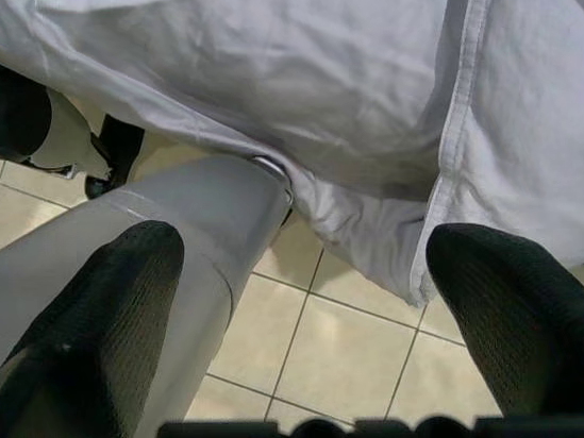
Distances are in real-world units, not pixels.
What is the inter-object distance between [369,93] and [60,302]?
0.745ft

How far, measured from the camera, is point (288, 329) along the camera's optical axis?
0.706 m

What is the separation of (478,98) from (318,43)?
94 mm

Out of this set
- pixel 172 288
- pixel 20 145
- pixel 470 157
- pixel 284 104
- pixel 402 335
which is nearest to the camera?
pixel 172 288

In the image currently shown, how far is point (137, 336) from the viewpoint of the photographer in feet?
0.246

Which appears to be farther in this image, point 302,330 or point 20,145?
point 302,330

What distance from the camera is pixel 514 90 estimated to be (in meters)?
0.204

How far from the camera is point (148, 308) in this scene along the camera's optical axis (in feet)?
0.266

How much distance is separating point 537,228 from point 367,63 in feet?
0.425

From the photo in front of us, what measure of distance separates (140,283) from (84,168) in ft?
1.952

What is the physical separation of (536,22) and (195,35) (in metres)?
0.183

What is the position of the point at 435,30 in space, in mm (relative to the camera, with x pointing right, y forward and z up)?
(79, 232, 103)

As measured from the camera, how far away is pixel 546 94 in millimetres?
197

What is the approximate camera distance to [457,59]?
0.764 ft

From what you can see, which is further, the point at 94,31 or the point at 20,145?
the point at 20,145

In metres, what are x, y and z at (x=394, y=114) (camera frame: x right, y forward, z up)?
(0.063, 0.264, 0.065)

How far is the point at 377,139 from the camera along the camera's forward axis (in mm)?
290

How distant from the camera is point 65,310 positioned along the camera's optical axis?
6.5 cm

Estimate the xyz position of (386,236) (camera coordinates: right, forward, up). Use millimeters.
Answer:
(85, 387, -16)

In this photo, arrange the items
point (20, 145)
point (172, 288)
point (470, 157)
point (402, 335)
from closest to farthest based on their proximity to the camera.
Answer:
point (172, 288) → point (470, 157) → point (20, 145) → point (402, 335)

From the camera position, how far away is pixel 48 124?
415 mm

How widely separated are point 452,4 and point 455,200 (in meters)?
0.105

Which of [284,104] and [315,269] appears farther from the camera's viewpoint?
[315,269]
